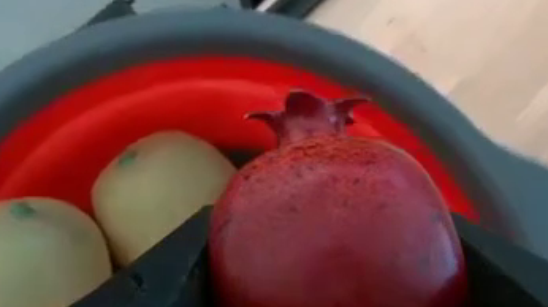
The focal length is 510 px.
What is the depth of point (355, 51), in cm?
14.7
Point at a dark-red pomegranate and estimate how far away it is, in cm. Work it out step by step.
Location: (338, 274)
Opposite edges: (209, 252), (461, 252)
Apparent size = 461 − 209 = 252 px
Physical size ≈ 4.0 cm
Depth = focal length × physical size / apparent size = 510 × 4.0 / 252 = 8.1 cm
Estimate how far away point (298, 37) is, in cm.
14.8
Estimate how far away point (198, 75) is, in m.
0.17
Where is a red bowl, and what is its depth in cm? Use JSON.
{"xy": [190, 95], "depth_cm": 17.4}
